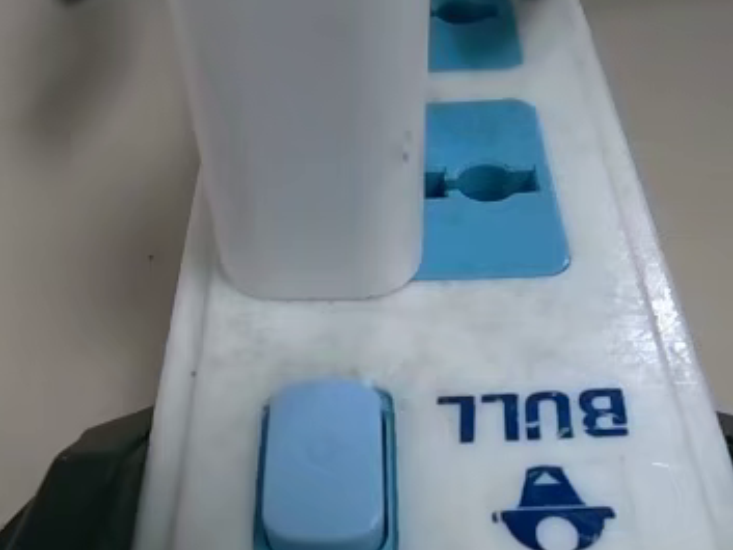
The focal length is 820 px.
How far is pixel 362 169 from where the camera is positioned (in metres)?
0.08

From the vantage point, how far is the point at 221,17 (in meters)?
0.07

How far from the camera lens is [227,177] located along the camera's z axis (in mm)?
80

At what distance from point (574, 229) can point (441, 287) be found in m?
0.02

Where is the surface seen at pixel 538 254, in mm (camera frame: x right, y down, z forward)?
(19, -2, 92)

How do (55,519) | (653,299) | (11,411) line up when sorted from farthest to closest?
(11,411), (653,299), (55,519)

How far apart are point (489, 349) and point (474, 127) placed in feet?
0.11

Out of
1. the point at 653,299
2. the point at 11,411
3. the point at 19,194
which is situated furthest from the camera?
the point at 19,194

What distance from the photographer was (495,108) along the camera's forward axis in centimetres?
10.9

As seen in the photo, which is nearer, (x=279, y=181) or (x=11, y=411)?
(x=279, y=181)

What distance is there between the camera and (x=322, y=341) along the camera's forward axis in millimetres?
85

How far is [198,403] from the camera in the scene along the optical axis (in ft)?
0.26

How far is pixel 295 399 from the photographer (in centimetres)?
7.6

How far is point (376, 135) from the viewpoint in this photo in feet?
0.25

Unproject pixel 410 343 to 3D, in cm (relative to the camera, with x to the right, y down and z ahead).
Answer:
(0.4, 0.7, 8.5)

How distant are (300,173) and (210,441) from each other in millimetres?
27

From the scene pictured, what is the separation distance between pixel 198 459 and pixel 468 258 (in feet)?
0.12

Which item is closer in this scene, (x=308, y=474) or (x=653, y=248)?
(x=308, y=474)

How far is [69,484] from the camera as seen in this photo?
7.3 cm

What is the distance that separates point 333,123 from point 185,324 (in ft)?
0.09

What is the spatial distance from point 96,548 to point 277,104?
4.2cm

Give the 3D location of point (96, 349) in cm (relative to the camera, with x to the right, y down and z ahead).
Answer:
(-4.4, 1.2, 13.1)

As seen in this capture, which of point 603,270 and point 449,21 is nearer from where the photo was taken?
point 603,270
